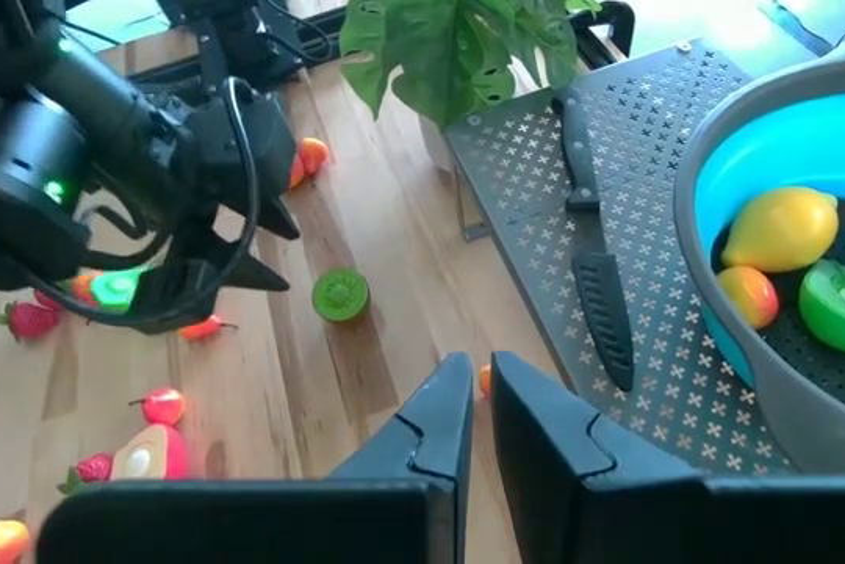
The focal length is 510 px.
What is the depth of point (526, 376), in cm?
8.9
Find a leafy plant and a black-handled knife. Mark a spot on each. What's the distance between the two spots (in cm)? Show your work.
Leafy plant: pixel (451, 41), depth ≈ 33.0 cm
Black-handled knife: pixel (593, 263), depth ≈ 29.0 cm
Gap across the image ≈ 16.8 cm
Depth gap = 33.0 − 29.0 = 4.0 cm
Total distance = √(gap across the image² + depth gap²) = √(16.8² + 4.0²) = 17.3 cm
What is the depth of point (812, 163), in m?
0.27
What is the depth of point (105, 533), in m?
0.03
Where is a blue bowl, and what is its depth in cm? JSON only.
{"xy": [820, 127], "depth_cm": 25.7}
